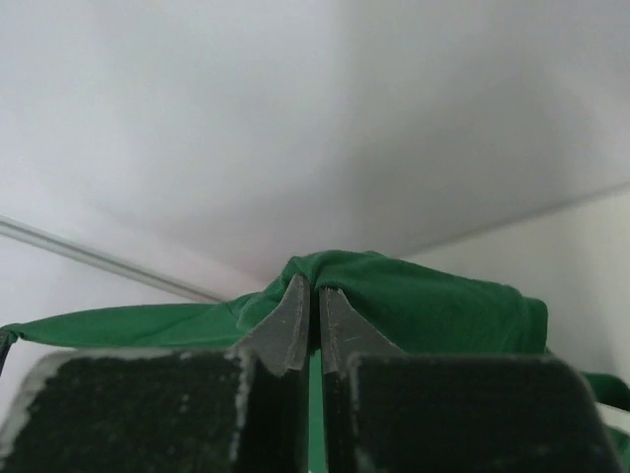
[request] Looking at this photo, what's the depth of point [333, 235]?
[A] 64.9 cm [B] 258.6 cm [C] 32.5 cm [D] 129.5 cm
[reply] [A]
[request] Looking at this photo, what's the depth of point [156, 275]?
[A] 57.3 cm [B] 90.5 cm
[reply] [B]
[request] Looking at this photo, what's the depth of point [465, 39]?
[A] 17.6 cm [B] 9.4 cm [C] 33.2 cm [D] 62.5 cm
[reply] [C]
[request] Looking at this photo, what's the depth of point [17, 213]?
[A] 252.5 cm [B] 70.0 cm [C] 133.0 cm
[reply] [B]
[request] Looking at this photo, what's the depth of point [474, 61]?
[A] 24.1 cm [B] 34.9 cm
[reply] [B]
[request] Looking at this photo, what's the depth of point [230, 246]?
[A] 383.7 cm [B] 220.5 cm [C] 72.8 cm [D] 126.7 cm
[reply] [C]
